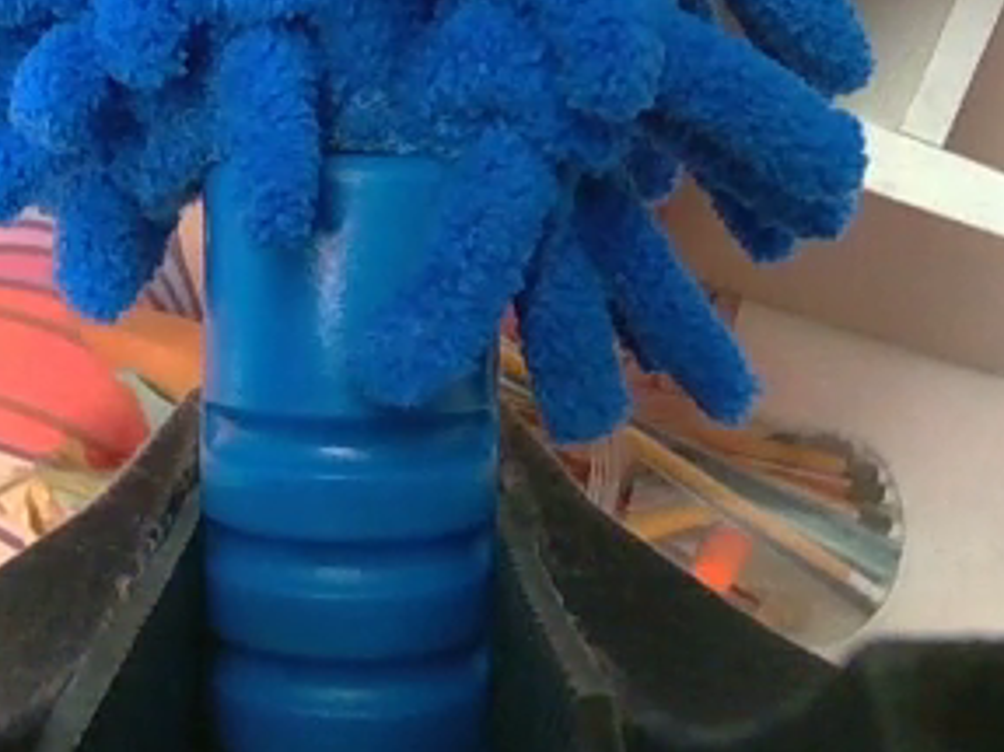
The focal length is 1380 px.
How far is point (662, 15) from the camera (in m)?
0.10
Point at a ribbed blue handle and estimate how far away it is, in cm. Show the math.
Position in the image: (348, 508)
Edges: (215, 629), (484, 629)
Apparent span = 484 - 215 = 269 px
True span ≈ 2.1 cm
Distance from the camera = focal length · true span / apparent span = 1380 · 2.1 / 269 = 10.8 cm
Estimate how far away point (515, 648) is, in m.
0.10
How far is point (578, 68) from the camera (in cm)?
9.1
